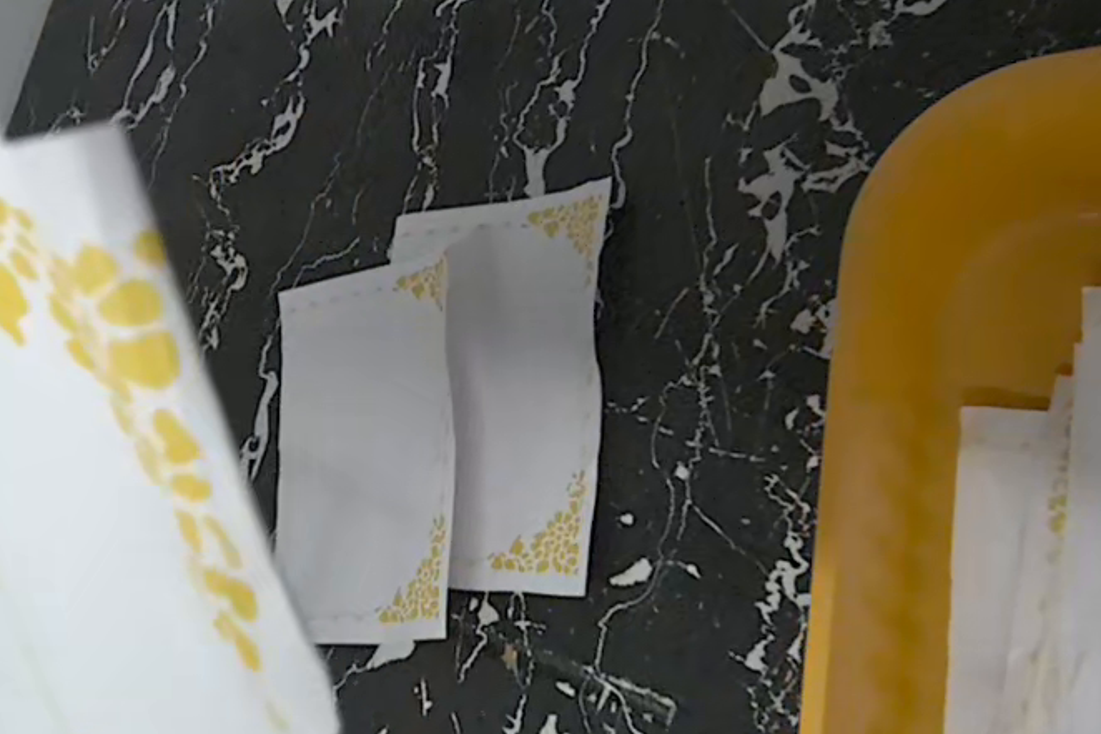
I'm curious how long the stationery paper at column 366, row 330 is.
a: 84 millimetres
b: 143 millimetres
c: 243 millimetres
b
